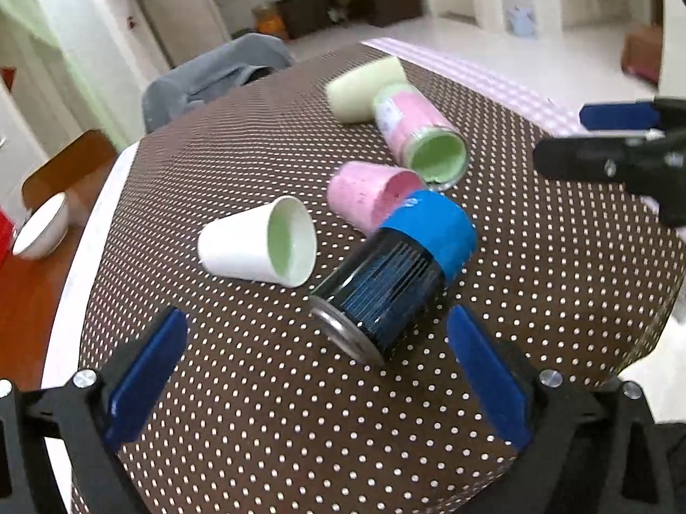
What's your best estimate of how long the white cup at 258,245 is?
About 4.1 inches.

Find the distance between the dotted table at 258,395 and the white cup at 258,245.
About 4.4 inches.

From where the camera stands, is the pink-and-green tumbler or the blue-banded cup at 395,276 closer?
The blue-banded cup.

Any idea how wide the white cup at 258,245 is?
About 2.5 inches.

Along the viewing direction, how far away is the pink cup at 367,190?
About 10.0 inches.

Which one's further back, the pale cup at 364,90 or the dotted table?
The pale cup.

